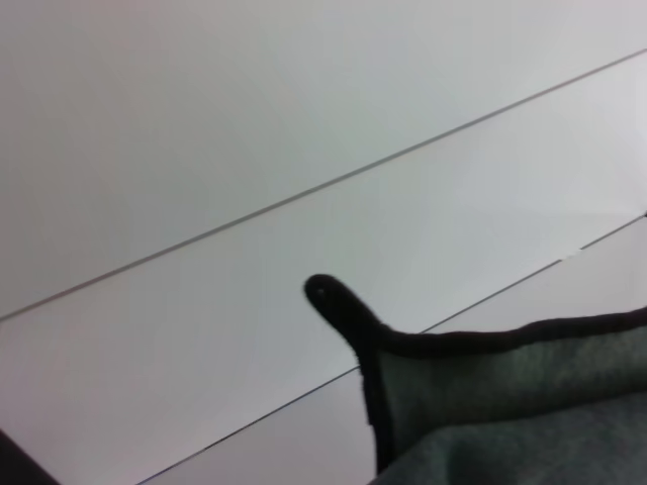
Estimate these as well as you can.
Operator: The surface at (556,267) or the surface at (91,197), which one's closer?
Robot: surface at (91,197)
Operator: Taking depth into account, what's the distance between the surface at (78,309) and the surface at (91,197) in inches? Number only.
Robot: 5.0
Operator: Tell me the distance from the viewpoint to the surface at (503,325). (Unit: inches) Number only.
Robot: 35.7
